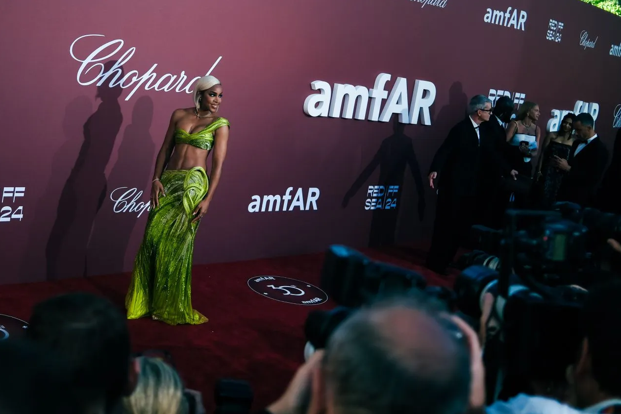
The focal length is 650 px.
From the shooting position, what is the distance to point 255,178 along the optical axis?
17.5 feet

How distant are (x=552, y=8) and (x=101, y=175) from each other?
6042 millimetres

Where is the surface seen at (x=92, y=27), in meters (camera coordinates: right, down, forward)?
(-1.33, -1.10, 3.97)

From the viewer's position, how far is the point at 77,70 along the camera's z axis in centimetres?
398

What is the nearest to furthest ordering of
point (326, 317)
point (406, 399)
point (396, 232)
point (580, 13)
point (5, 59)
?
point (406, 399)
point (326, 317)
point (5, 59)
point (396, 232)
point (580, 13)

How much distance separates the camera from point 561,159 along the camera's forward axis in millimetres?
6716

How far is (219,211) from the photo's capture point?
5.13 m

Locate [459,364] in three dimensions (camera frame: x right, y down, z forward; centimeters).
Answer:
(21, 22, 91)

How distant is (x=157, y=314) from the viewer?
3.91 m

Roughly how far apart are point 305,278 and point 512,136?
2.77 m

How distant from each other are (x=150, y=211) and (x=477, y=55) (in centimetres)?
454

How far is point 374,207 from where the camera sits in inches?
260

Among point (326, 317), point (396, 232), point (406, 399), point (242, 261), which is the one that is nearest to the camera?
point (406, 399)

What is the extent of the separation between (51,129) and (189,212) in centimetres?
100

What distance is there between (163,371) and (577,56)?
8.49m

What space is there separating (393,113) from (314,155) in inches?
42.7

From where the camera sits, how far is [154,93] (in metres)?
4.40

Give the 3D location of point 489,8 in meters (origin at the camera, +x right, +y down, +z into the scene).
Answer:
(1.94, -2.15, 7.05)

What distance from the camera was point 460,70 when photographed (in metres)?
6.96

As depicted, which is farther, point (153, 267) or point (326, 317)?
point (153, 267)

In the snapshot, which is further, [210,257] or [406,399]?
[210,257]

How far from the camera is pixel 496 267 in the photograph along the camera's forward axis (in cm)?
210

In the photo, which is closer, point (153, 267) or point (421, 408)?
point (421, 408)
